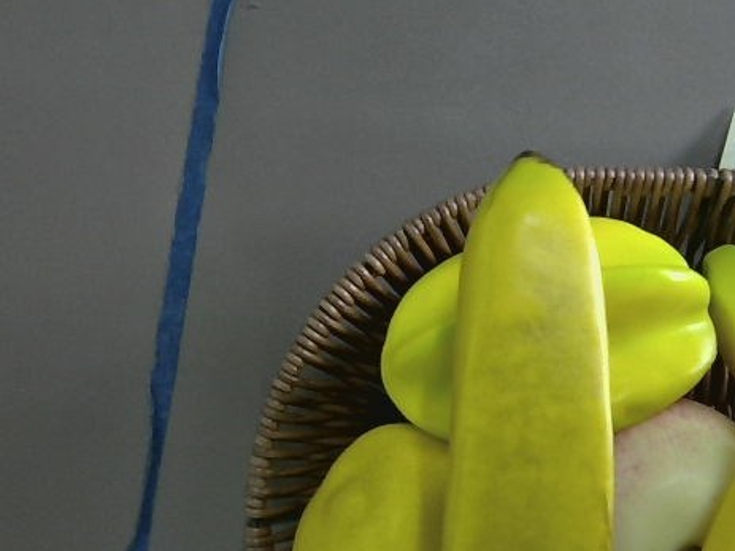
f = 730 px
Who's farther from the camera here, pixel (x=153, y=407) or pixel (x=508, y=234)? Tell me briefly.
I'd go with pixel (x=153, y=407).
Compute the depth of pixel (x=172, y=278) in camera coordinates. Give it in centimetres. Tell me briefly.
28.9cm, roughly.
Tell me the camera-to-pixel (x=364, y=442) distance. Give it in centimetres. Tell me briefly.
Maybe 22.9cm.
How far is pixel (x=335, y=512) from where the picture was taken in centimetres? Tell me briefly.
Roughly 21.6cm from the viewpoint.
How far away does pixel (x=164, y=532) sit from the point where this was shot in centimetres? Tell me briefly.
I'd estimate 28.2cm.
